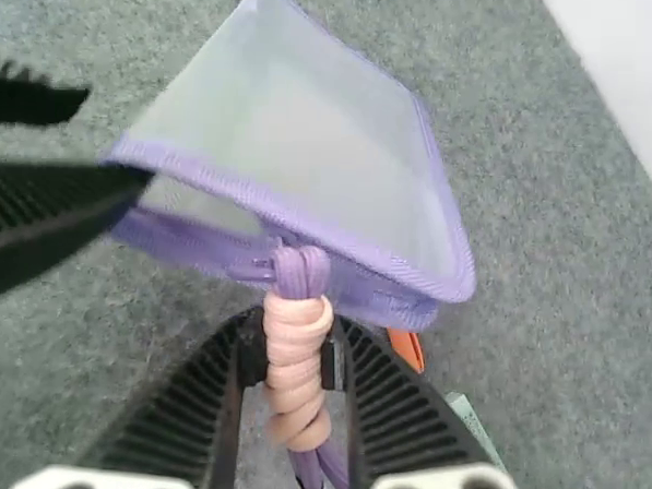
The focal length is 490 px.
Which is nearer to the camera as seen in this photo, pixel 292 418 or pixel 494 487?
pixel 494 487

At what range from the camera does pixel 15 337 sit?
0.794ft

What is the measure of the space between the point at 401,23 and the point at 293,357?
29.9 centimetres

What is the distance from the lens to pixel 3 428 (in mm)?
232

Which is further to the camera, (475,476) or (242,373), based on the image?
(242,373)

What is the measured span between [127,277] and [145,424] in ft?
0.619

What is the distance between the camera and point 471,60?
35.9cm

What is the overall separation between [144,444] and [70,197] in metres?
0.066

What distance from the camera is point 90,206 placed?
0.123 meters

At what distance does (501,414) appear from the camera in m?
0.307

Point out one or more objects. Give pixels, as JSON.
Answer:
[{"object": "pouch", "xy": [288, 136]}]

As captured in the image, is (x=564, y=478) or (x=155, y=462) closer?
(x=155, y=462)

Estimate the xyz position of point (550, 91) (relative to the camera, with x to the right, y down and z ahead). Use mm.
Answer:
(171, -117, 375)

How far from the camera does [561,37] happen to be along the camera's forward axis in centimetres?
39.0

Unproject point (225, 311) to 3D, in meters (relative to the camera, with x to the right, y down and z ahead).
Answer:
(-0.055, 0.037, 0.272)

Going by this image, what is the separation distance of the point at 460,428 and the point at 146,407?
58mm

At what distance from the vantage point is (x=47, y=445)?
23.6 centimetres

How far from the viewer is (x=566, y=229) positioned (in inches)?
13.81
